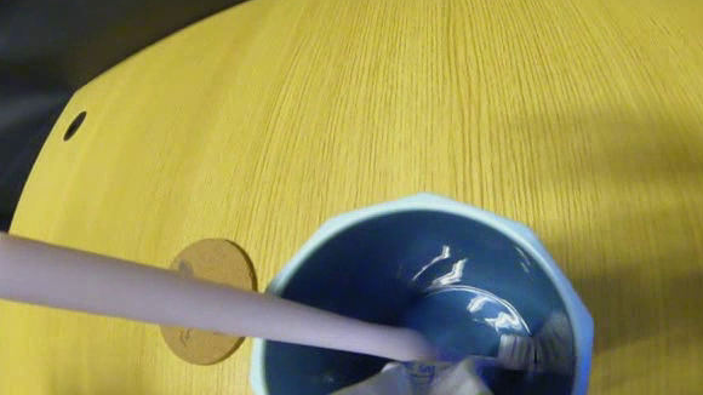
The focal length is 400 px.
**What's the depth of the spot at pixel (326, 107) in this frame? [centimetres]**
25 centimetres

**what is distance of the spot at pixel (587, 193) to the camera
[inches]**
6 inches

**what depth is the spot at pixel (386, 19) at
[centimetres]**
29 centimetres

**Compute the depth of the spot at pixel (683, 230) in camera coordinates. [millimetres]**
137 millimetres

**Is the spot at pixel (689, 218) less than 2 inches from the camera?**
no

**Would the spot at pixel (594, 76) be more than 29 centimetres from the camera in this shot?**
no

